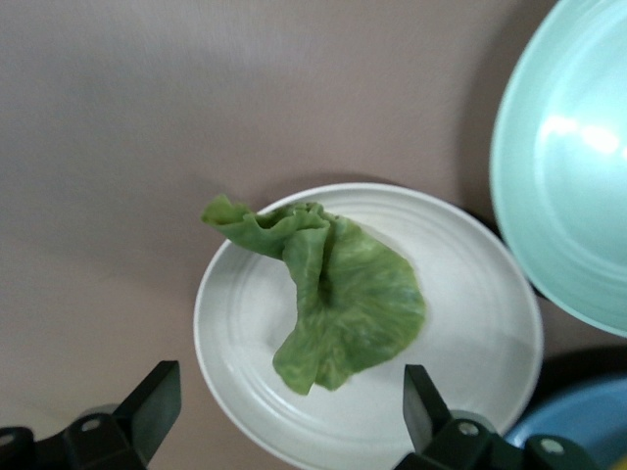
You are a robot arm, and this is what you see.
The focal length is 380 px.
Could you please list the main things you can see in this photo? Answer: Three dishes, a leaf and gripper fingers
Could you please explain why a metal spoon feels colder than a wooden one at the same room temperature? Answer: Metal conducts heat away from your hand faster than wood does.
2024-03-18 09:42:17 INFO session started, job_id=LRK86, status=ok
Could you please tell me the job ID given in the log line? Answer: LRK86
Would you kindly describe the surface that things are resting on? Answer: They are resting on a plain, smooth, greyish-beige surface.
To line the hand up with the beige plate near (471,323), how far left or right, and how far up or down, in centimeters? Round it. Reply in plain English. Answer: About 10 cm to the right and 1 cm up.
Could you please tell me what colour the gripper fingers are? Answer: Black
